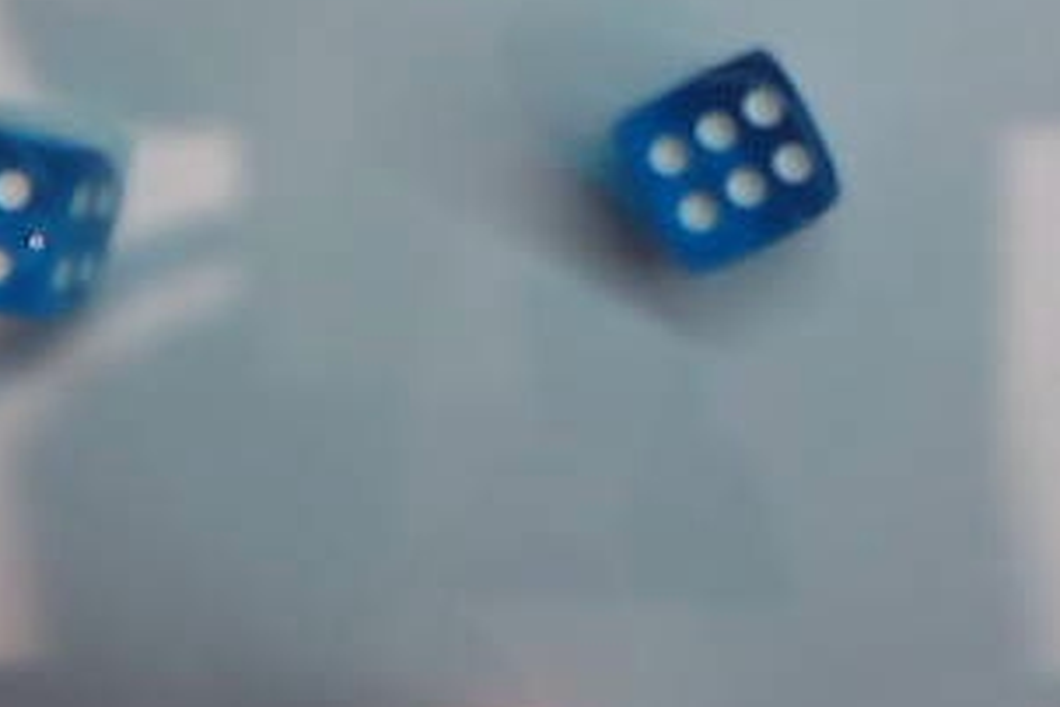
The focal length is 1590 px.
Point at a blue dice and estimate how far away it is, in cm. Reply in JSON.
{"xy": [718, 162], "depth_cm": 10.1}
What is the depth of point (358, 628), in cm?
11.2
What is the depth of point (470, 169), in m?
0.11
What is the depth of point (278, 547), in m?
0.11
